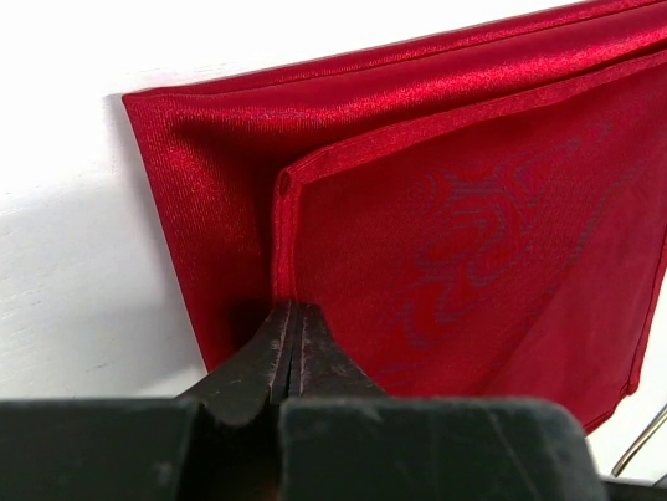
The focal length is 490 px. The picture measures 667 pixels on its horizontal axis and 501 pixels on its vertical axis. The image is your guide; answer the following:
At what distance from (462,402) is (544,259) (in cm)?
18.8

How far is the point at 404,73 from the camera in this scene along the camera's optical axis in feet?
0.435

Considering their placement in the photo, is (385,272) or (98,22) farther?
(385,272)

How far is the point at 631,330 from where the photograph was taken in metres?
0.272

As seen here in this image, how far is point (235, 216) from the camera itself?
126 mm

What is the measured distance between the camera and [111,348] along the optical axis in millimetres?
126

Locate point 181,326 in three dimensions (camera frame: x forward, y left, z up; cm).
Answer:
(13.4, 4.2, -2.1)

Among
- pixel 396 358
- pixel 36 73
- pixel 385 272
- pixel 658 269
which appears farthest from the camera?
pixel 658 269

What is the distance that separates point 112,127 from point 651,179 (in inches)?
8.93

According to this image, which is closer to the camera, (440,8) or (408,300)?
(440,8)

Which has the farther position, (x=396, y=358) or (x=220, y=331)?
(x=396, y=358)

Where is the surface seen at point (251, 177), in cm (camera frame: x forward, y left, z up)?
(12.4, 2.1, 1.9)

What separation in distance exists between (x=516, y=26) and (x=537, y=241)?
0.085 m

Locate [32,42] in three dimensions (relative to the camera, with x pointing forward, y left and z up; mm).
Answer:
(92, 58, 40)

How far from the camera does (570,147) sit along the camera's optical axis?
186 mm

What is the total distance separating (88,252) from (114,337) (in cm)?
2.5

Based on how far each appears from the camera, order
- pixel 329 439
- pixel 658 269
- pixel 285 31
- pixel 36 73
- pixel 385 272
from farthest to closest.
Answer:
pixel 658 269, pixel 385 272, pixel 285 31, pixel 36 73, pixel 329 439

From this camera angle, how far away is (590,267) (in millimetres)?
226

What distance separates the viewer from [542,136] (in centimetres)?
17.6

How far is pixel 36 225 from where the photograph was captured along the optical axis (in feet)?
0.345

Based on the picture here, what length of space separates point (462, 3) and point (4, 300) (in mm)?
141

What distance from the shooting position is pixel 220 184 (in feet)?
0.396

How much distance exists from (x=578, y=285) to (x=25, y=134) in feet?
0.727
